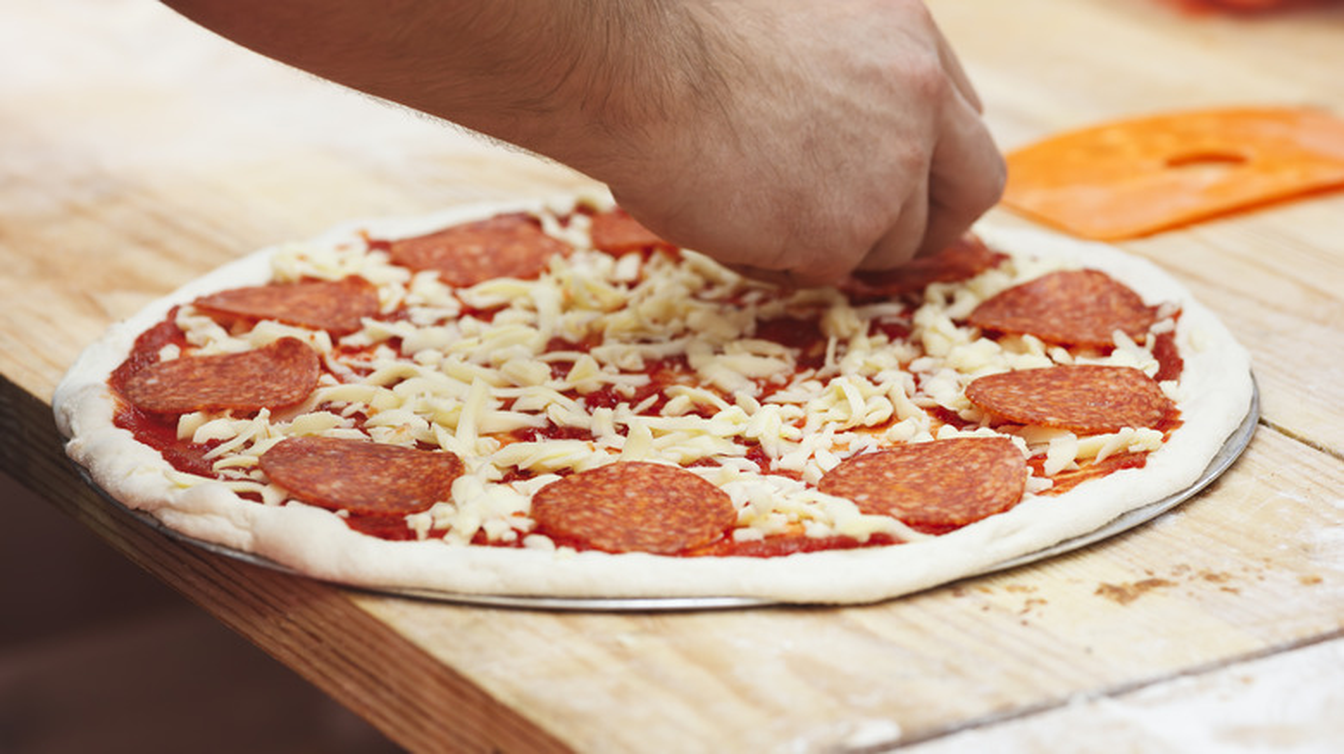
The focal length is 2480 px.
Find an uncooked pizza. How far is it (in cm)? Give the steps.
Location: (652, 412)
Endpoints: (57, 412), (1246, 403)
Size in the image = √((1246 - 57)² + (412 - 403)²) = 1189 px
Physical size ≈ 33.8 cm
Distance = focal length × physical size / size in the image = 2480 × 33.8 / 1189 = 70.5 cm
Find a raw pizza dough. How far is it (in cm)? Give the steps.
Location: (648, 575)
Endpoints: (97, 481), (1234, 429)
Size in the image = √((1234 - 97)² + (481 - 429)²) = 1138 px
Physical size ≈ 29.4 cm
Distance = focal length × physical size / size in the image = 2480 × 29.4 / 1138 = 64.1 cm
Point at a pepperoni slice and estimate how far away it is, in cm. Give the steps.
Location: (934, 481)
Endpoints: (819, 486), (1026, 477)
Size in the image = √((1026 - 819)² + (486 - 477)²) = 207 px
Physical size ≈ 5.5 cm
Distance = focal length × physical size / size in the image = 2480 × 5.5 / 207 = 65.9 cm
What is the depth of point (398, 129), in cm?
102.7
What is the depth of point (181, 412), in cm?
70.6
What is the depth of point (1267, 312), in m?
0.813
